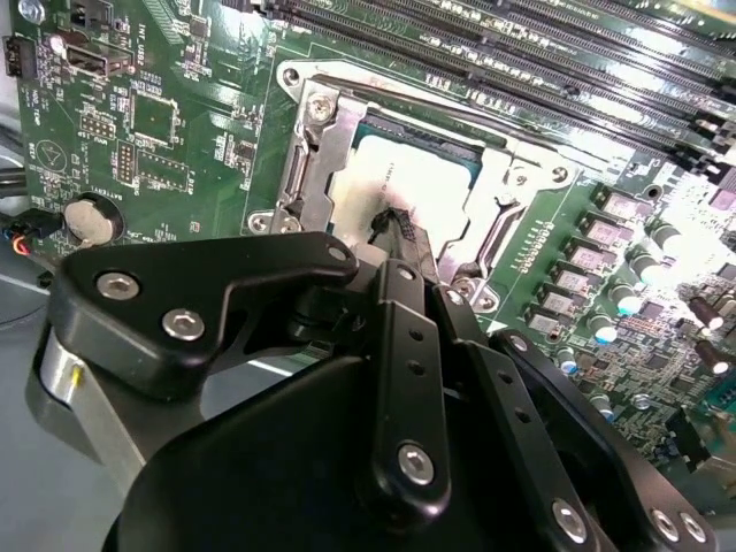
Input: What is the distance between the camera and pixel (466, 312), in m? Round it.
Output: about 0.13m
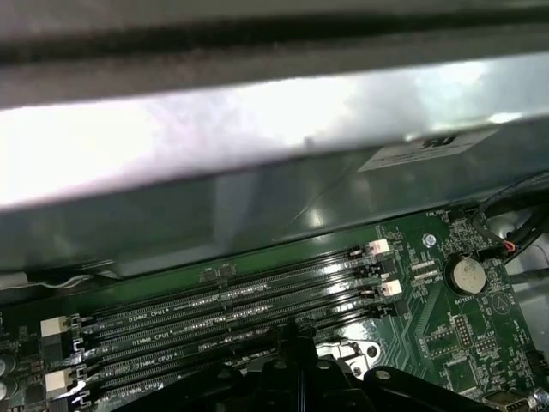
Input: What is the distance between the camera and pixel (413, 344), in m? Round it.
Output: about 0.18m
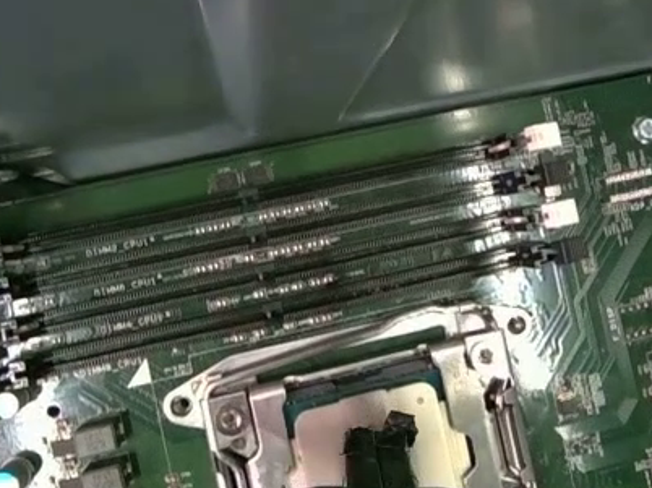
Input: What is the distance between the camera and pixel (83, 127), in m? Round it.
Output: about 0.13m
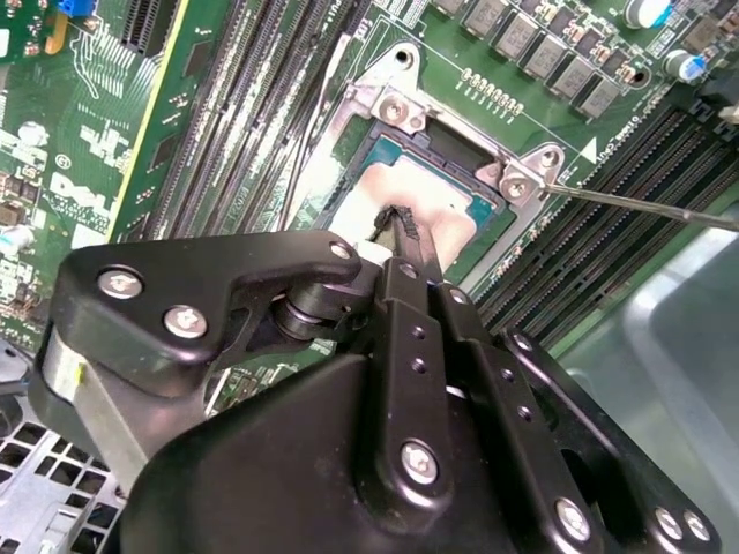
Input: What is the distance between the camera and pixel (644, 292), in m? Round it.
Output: about 0.17m
